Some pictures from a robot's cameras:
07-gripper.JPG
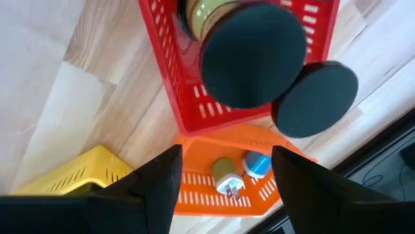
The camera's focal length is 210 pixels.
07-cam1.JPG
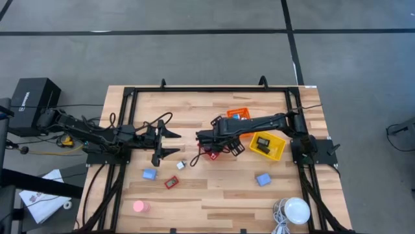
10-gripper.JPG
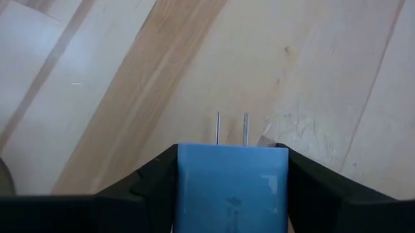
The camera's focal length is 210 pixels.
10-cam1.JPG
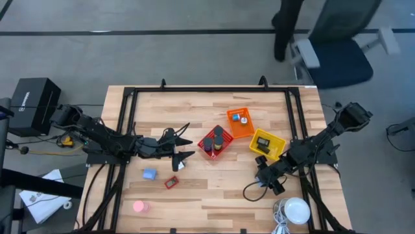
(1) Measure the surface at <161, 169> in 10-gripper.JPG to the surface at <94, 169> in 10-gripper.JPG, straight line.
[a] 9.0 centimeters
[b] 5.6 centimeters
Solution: b
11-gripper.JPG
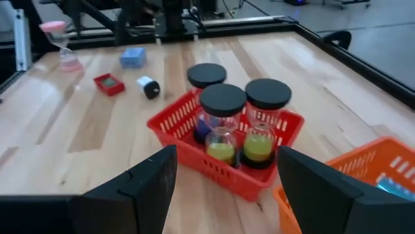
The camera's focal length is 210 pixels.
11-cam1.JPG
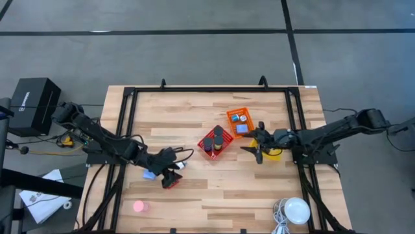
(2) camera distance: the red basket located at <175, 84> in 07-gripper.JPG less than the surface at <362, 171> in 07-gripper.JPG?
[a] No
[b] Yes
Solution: b
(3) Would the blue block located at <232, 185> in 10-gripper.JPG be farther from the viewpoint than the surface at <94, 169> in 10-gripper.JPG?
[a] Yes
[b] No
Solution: b
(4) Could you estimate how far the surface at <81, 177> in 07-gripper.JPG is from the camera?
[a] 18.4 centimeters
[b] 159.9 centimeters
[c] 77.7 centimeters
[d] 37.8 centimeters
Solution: a
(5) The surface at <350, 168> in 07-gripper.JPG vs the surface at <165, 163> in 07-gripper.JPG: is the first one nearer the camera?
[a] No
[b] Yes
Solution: a
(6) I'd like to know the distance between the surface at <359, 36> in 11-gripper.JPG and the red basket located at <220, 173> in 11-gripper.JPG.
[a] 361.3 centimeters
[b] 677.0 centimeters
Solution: a
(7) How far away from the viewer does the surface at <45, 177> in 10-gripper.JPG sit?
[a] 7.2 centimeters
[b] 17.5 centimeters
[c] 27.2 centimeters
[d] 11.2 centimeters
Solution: d
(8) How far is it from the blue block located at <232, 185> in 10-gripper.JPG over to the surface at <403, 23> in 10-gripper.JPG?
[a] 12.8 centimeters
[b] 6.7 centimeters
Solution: a
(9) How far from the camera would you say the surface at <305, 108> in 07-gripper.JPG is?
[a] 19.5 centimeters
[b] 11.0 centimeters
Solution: b
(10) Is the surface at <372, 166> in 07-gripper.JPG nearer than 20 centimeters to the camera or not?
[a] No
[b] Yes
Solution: a
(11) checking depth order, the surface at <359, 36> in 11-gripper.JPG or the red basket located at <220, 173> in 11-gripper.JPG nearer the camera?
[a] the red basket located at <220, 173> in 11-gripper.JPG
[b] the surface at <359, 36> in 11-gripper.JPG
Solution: a
